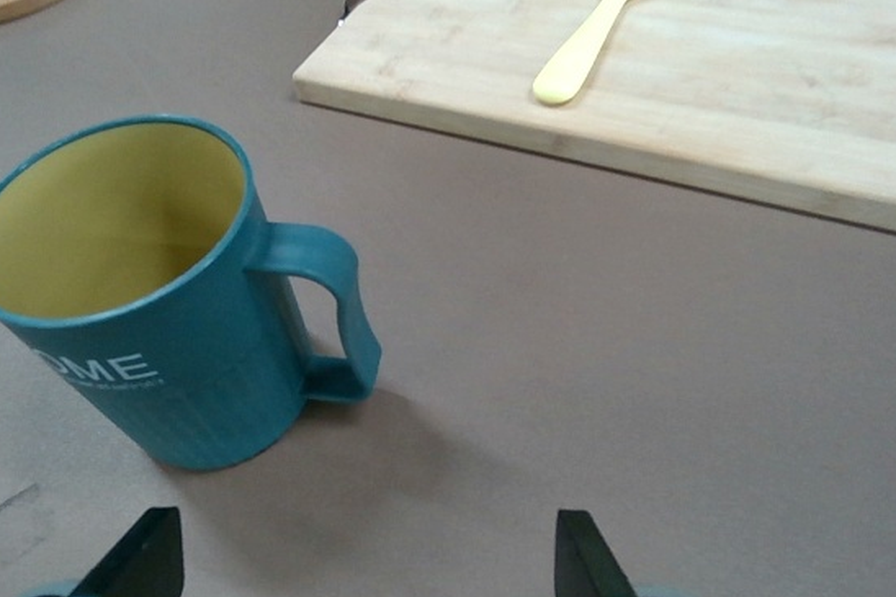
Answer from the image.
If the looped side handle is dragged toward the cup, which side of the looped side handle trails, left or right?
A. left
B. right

B.

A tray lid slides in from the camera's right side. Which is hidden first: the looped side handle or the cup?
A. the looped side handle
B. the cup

A.

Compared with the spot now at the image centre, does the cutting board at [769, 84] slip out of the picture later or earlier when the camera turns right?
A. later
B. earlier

A.

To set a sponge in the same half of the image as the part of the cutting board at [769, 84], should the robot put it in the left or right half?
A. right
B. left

A.

